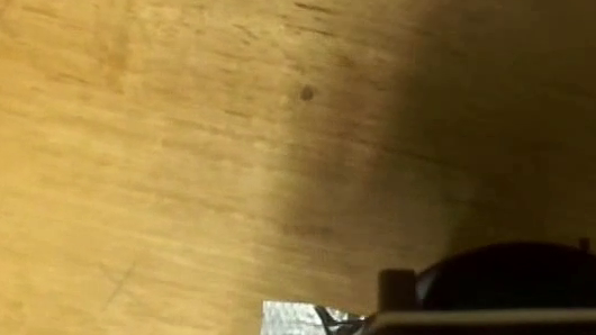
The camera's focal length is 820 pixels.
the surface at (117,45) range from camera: 24.1 centimetres.
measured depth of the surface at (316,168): 24.2 centimetres.
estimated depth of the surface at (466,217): 24.0 centimetres.
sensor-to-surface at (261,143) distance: 24.2 centimetres.
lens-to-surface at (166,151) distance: 24.6 centimetres.
